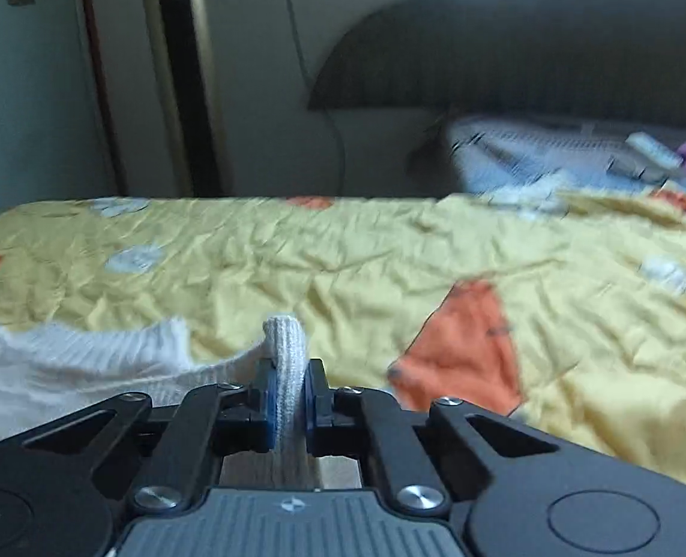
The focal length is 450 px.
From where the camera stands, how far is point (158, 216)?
58.6cm

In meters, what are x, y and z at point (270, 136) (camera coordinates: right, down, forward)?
(-0.218, -0.437, 1.312)

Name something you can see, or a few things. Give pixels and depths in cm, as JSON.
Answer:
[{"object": "gold fan", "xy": [181, 59], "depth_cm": 81.5}, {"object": "cream knit", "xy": [67, 353], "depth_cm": 30.1}, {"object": "yellow quilt", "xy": [356, 269], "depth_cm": 43.4}]

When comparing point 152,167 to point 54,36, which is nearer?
point 54,36

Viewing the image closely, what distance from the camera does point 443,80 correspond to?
1192 millimetres

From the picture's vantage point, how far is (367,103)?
49.08 inches

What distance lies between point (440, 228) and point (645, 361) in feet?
0.920

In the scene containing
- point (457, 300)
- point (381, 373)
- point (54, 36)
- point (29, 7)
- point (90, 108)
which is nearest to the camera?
point (381, 373)

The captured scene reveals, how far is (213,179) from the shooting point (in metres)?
0.954

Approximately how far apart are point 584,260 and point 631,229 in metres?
0.129

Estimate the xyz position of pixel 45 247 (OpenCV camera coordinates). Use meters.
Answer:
(-0.402, -0.040, 0.511)

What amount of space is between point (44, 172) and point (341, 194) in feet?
3.060

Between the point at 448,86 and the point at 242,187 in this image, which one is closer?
the point at 448,86

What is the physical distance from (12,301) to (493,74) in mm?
1282

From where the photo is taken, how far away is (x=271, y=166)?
135.6cm

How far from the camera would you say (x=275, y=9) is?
113.4 centimetres

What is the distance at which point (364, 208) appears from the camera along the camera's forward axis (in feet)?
1.883

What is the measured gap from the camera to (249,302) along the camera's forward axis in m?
0.387
